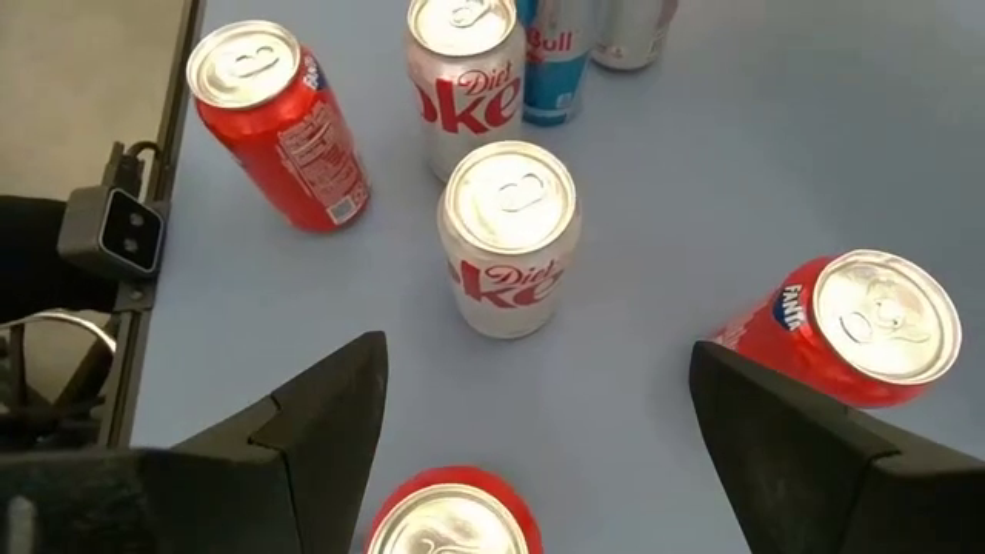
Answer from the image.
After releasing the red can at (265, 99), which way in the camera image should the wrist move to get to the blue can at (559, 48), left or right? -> right
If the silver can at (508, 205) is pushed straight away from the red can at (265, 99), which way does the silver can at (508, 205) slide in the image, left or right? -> right
